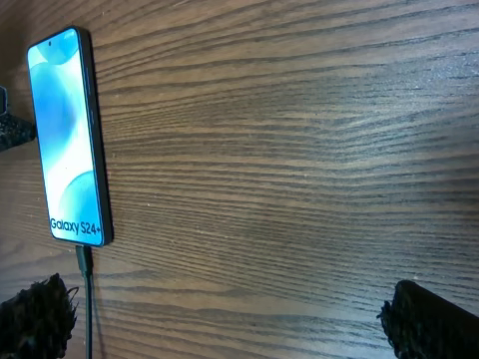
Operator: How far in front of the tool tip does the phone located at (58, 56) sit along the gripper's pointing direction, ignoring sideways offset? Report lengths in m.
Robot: 0.176m.
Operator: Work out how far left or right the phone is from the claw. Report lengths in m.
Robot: Left 0.130m.
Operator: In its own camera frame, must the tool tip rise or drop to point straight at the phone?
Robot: Up.
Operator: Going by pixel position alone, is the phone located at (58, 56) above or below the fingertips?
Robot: Above.
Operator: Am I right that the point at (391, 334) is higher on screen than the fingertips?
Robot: No.
